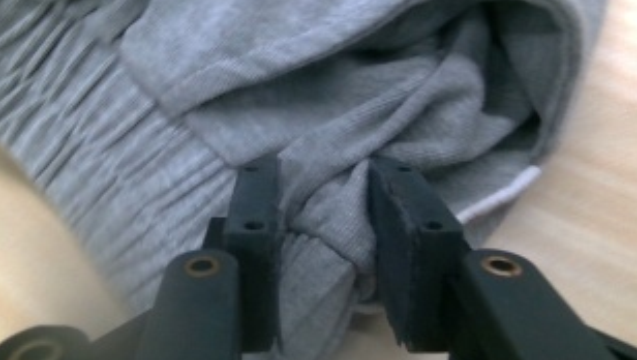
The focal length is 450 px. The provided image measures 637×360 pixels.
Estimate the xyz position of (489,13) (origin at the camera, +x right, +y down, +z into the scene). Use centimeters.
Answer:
(4.5, -4.4, 12.1)

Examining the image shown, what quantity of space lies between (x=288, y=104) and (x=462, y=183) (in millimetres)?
48

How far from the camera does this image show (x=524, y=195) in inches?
4.40

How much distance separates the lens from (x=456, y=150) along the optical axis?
0.103 meters

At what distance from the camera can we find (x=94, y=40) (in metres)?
0.145

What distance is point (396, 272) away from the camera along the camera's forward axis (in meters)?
0.081

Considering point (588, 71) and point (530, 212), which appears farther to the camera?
point (588, 71)

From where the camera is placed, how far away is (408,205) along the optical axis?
0.263ft

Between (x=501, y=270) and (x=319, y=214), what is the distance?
3.8 cm

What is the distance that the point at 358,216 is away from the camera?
0.311ft

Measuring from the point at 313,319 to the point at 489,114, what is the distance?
6.7 centimetres

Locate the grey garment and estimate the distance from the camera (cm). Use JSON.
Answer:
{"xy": [282, 52], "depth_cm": 11.2}

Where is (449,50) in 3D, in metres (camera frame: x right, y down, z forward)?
(0.033, -0.033, 0.116)

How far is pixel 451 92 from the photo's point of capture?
0.107 metres

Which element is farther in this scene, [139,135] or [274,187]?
[139,135]

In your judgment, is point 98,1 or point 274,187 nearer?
point 274,187

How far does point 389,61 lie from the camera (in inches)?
4.77

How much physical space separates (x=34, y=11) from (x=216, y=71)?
8.6 centimetres
